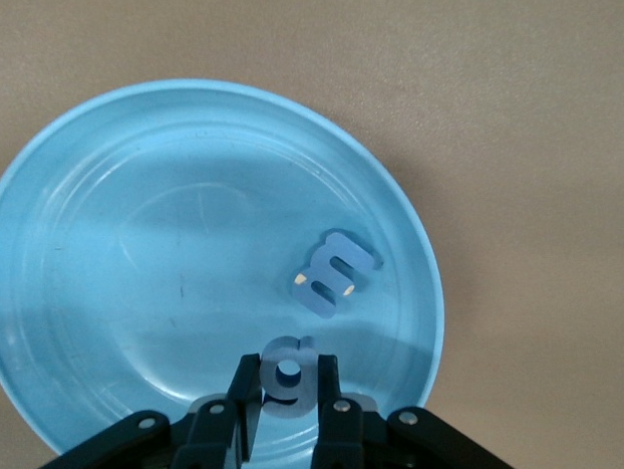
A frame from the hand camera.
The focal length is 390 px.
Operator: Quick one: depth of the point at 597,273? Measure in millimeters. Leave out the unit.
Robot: 170
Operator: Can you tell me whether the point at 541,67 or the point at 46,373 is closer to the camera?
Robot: point at 541,67
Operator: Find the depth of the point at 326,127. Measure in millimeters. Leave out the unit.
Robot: 141
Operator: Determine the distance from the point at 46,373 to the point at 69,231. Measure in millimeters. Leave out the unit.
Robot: 69
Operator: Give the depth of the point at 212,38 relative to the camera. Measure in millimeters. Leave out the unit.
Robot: 157
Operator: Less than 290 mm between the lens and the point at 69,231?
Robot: yes
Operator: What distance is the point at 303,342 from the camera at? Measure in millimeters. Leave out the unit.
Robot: 151
